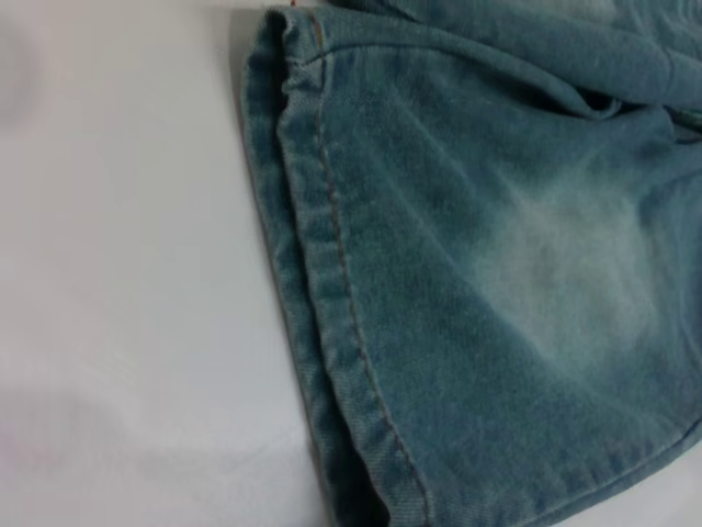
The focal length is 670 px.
If I'm looking through this camera, how far away is the spot at (x=216, y=356) in cm? No need to be exact. -> About 16 cm
Is the spot at (x=676, y=463) less than 70 cm from the camera? -> Yes
Which of the spot at (x=349, y=126) and the spot at (x=40, y=68) is the camera farther from? -> The spot at (x=349, y=126)
For the spot at (x=378, y=52) and the spot at (x=72, y=288), which is farther from the camera? -> The spot at (x=378, y=52)
Camera-to-spot at (x=446, y=508) range in cm? No need to be exact. -> About 19 cm
Not the pixel distance, the real one: how far is the spot at (x=40, y=68) from the spot at (x=446, y=508) in cm? No need to be exact. -> About 15 cm
